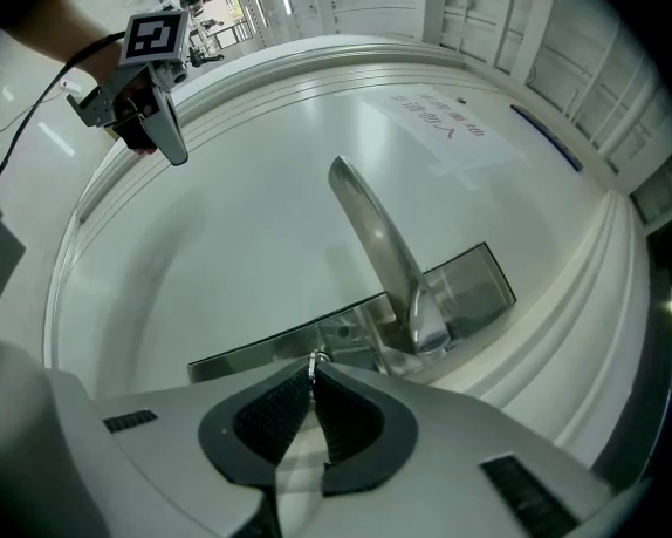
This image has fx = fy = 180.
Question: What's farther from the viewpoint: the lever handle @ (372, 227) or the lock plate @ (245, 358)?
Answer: As for the lever handle @ (372, 227) and the lock plate @ (245, 358), the farther away is the lock plate.

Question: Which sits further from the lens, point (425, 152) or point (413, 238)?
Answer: As for point (413, 238) and point (425, 152), the farther away is point (425, 152).

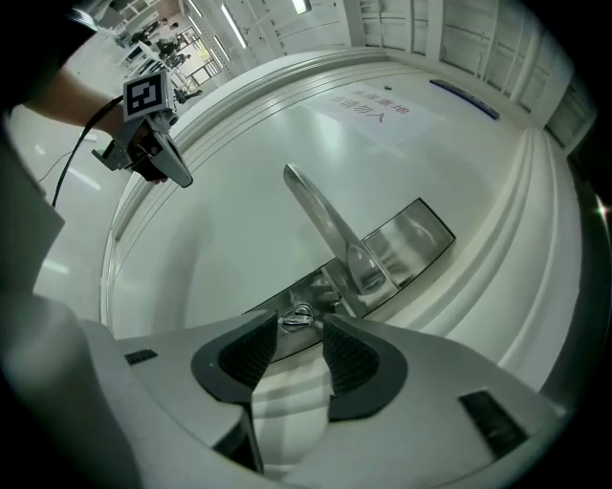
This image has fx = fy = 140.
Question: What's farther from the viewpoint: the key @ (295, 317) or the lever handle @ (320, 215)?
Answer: As for the key @ (295, 317) and the lever handle @ (320, 215), the farther away is the key.

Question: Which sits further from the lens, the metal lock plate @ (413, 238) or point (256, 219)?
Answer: As for point (256, 219) and the metal lock plate @ (413, 238), the farther away is point (256, 219).

